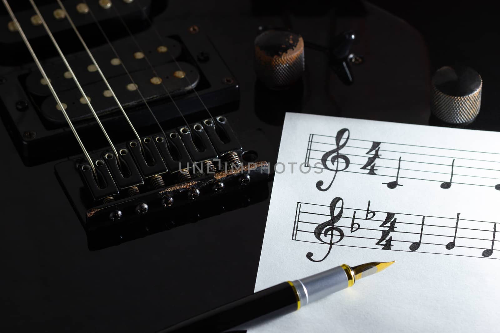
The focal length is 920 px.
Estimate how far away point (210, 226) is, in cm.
32.4
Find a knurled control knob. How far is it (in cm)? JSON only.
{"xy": [279, 58], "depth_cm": 35.4}
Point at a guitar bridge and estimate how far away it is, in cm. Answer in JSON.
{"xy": [159, 175], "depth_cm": 32.7}
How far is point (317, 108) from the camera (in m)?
0.362
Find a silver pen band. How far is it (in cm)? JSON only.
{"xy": [323, 283], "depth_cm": 30.1}
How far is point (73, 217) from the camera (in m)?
0.328
